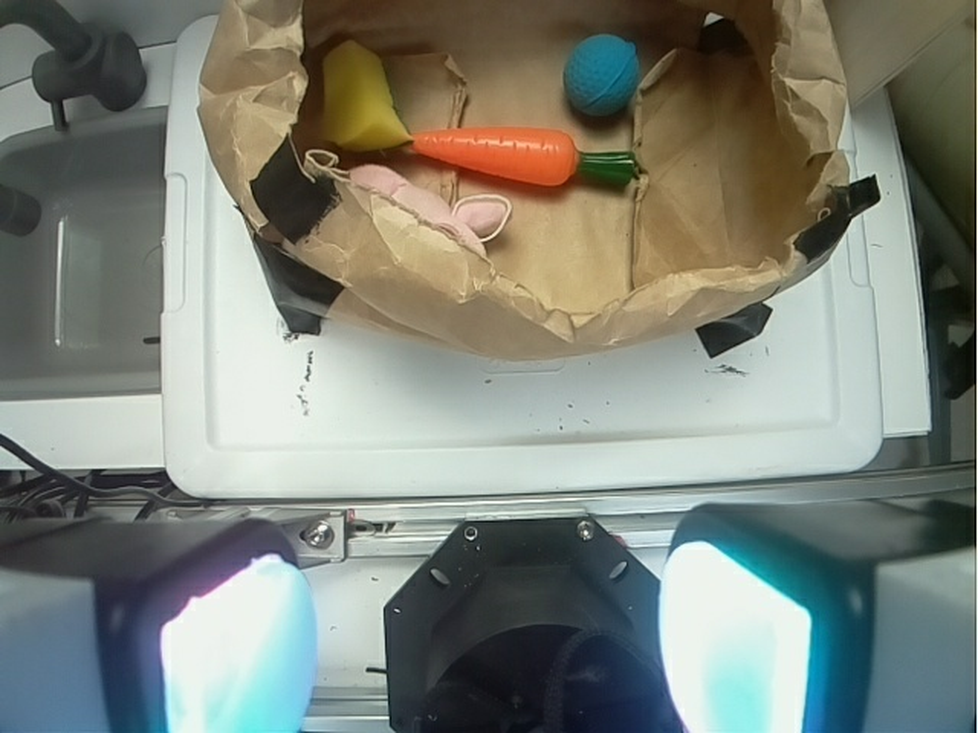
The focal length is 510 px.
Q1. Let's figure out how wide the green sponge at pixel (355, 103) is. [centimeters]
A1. 3.7 cm.

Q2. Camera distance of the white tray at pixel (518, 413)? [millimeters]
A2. 274 mm.

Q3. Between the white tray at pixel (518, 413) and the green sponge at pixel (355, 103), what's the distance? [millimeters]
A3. 183 mm.

